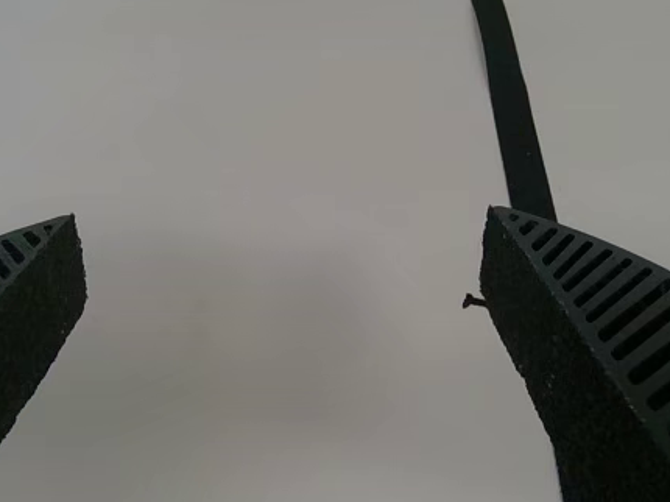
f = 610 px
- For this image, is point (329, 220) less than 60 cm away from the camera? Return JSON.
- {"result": true}
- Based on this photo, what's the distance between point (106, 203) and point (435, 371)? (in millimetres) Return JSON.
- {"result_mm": 205}
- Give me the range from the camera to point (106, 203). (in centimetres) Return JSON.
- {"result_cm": 34.8}
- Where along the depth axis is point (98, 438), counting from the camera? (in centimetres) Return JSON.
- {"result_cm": 27.1}
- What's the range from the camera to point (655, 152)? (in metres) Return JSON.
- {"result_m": 0.378}
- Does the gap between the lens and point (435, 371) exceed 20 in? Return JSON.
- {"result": false}
